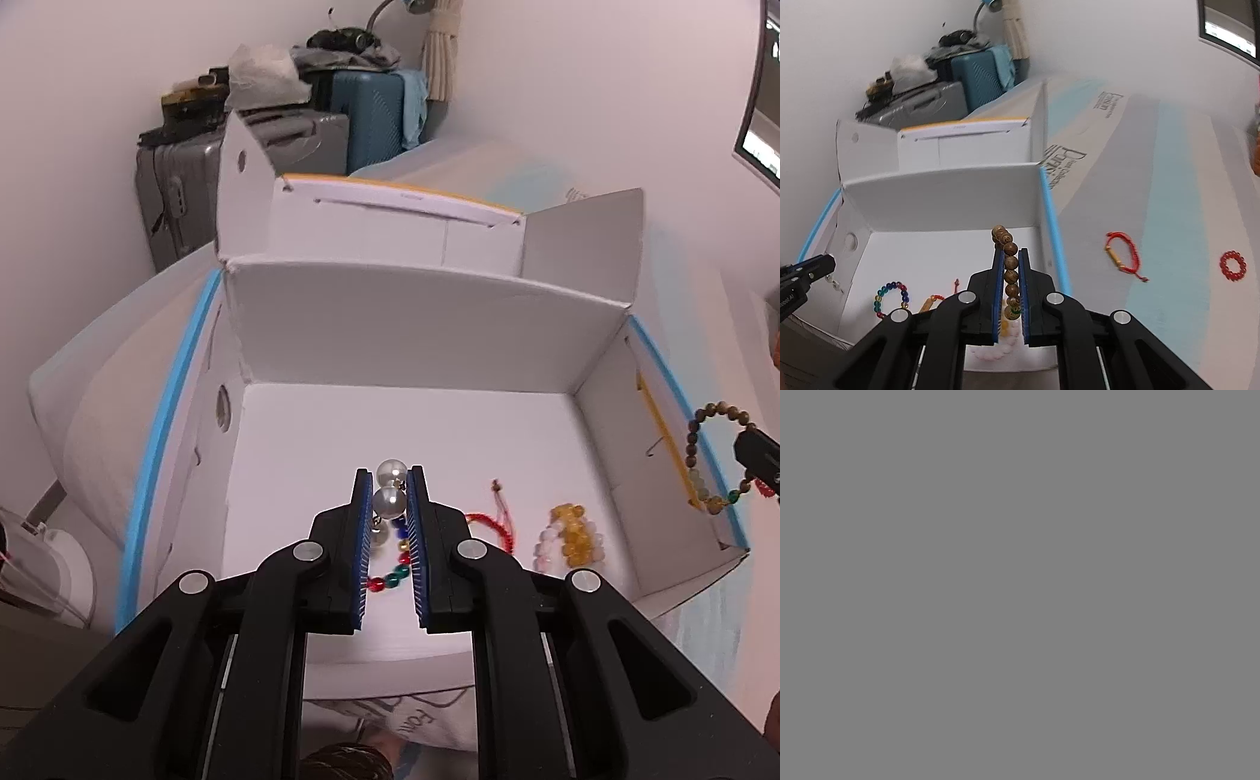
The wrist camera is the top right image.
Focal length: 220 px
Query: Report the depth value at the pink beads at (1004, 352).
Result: around 20.0 cm
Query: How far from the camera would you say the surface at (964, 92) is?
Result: around 90.4 cm
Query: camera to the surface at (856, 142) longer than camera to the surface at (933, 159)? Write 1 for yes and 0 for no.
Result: 0
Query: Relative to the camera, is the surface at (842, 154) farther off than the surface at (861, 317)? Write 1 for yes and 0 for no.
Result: 1
